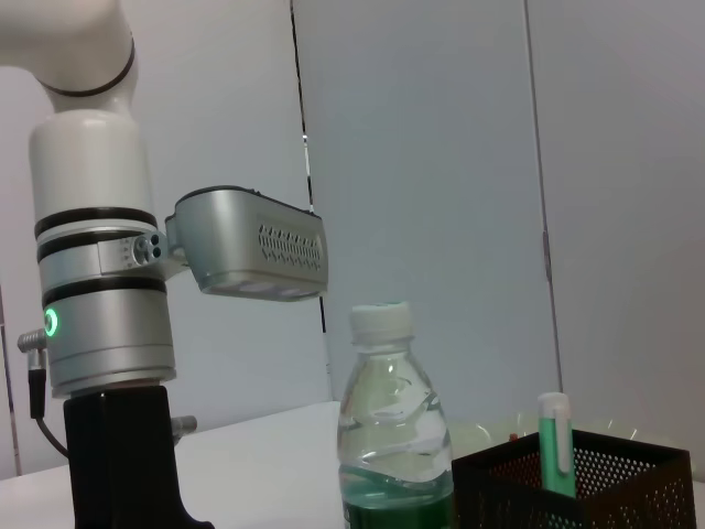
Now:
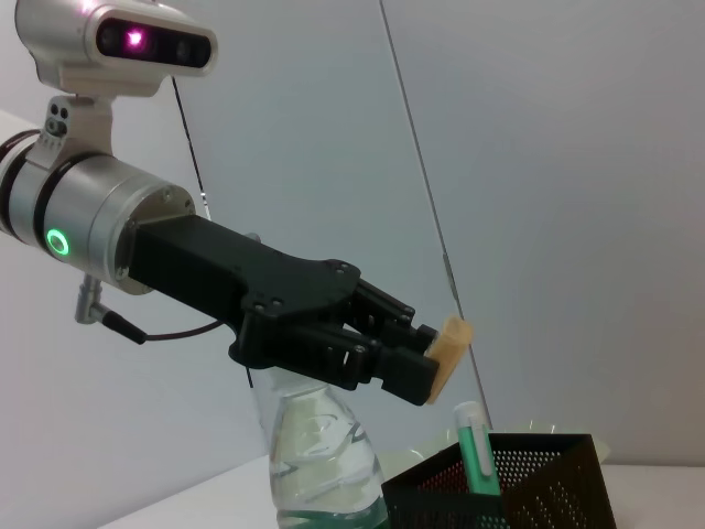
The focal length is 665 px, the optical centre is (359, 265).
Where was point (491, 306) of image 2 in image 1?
[587, 295]
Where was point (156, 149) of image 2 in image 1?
[267, 84]
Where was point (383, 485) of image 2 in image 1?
[454, 461]
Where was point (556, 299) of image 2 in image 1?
[662, 298]
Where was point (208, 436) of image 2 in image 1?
[277, 374]
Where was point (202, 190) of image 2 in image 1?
[305, 131]
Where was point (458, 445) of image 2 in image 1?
[537, 435]
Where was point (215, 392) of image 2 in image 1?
[289, 333]
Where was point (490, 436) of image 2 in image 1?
[574, 432]
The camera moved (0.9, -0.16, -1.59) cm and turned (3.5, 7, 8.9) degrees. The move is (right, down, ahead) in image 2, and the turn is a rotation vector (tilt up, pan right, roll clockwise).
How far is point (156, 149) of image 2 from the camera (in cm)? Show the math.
Same point in image 1: (267, 84)
Lens distortion: small
Without the rotation = (267, 84) rotated by (-3.5, -7, -8.9) degrees = (160, 145)
Shift in x = 160 − 156 = 4 px, too small to triangulate
Estimated depth ≈ 94.0 cm
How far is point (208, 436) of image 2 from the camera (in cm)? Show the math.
Same point in image 1: (277, 374)
Lens distortion: small
Without the rotation = (277, 374) rotated by (-3.5, -7, -8.9) degrees = (213, 437)
Shift in x = 213 − 208 = 5 px, too small to triangulate
Estimated depth ≈ 91.2 cm
